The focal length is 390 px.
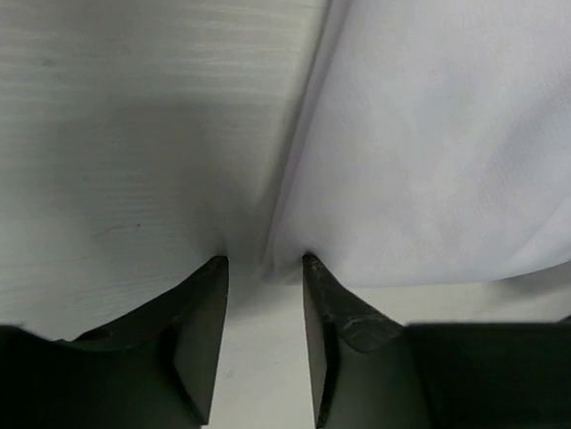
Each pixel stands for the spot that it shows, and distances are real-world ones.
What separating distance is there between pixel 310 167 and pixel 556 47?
0.09 metres

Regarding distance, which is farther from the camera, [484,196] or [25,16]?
[484,196]

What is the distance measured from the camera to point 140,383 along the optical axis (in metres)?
0.06

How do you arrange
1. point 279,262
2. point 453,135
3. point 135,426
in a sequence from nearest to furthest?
point 135,426 → point 453,135 → point 279,262

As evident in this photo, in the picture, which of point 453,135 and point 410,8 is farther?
point 453,135

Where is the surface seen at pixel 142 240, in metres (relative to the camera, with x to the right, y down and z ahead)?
(-0.049, 0.009, 0.130)

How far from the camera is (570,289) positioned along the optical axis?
0.29 m

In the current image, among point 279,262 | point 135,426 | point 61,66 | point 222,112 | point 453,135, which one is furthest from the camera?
point 279,262

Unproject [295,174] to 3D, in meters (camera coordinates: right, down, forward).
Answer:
(0.003, -0.013, 0.130)

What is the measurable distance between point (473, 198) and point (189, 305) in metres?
0.12

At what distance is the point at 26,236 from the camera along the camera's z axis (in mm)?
115

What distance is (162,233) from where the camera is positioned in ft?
0.43

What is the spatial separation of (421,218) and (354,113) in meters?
0.06

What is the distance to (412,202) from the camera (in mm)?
146

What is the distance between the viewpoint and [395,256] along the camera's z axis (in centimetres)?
15.9

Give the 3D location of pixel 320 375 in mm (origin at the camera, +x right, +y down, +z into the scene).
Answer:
(8, 36, 87)

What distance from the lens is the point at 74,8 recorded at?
84mm

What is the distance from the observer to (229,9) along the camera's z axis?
0.312 ft

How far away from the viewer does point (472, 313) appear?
25.6 cm

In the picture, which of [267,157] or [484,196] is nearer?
[267,157]

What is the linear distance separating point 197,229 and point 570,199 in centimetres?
15.4

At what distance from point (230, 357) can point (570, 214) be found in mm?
171

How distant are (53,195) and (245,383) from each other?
0.15 m
